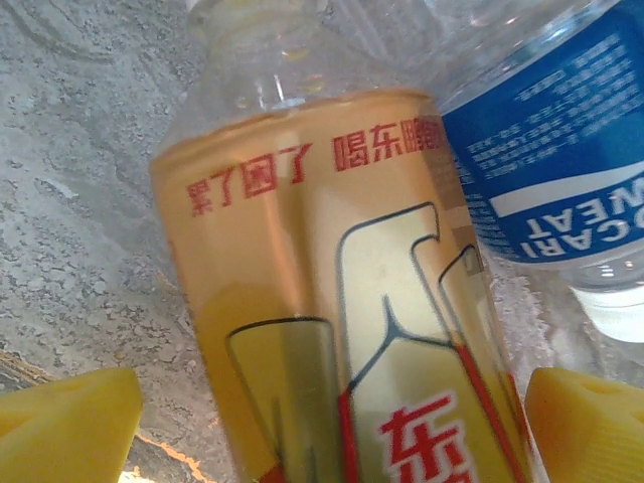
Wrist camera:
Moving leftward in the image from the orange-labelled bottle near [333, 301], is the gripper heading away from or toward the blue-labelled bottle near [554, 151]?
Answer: away from
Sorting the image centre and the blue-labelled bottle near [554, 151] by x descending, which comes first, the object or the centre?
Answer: the object
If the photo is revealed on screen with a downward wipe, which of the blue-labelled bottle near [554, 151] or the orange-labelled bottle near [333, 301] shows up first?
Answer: the blue-labelled bottle
